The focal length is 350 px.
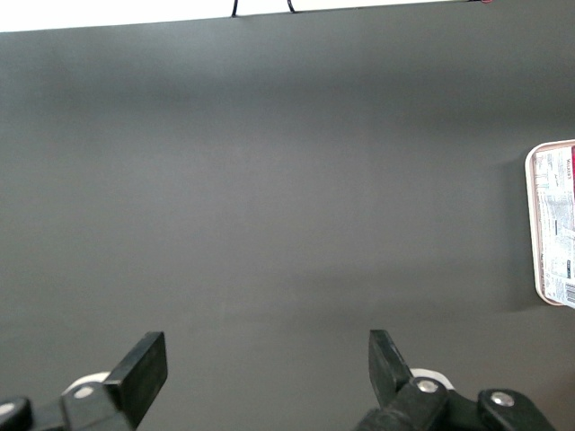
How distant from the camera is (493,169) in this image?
567mm

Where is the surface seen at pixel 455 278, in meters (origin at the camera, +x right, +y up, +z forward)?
(0.274, -0.098, 0.577)

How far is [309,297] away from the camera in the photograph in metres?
0.584

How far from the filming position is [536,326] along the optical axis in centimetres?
58.0

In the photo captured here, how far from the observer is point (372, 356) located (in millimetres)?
136

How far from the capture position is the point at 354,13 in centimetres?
56.4

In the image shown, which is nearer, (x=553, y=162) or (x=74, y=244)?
(x=553, y=162)

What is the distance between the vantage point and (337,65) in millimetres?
565

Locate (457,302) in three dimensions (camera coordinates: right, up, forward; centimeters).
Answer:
(28.0, -13.7, 58.0)

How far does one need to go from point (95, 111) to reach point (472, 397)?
0.805 metres

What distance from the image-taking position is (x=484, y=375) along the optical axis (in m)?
0.589

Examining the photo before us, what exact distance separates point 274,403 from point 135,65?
2.022ft

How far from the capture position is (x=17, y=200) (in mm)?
579

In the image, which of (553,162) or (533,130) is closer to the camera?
(553,162)

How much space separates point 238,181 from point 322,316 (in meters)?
0.265

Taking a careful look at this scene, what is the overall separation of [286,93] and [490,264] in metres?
0.438

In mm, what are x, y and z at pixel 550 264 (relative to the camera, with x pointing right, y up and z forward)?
(408, -69, 543)

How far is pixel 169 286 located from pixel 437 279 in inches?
17.63

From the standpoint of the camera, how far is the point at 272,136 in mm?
570

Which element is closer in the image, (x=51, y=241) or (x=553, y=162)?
(x=553, y=162)

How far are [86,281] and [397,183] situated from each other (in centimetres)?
54.5
